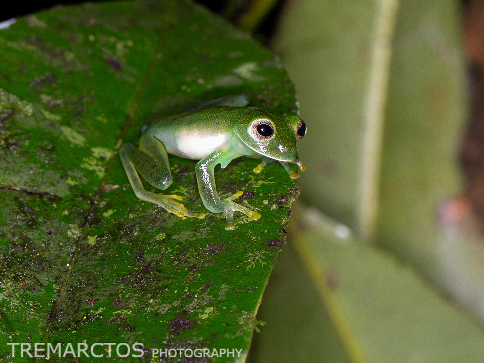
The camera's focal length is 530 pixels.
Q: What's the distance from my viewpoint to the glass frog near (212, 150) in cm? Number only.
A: 8.2
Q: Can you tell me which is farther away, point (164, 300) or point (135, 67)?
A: point (135, 67)
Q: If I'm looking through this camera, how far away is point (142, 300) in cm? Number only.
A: 6.4
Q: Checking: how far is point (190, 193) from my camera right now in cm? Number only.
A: 7.6
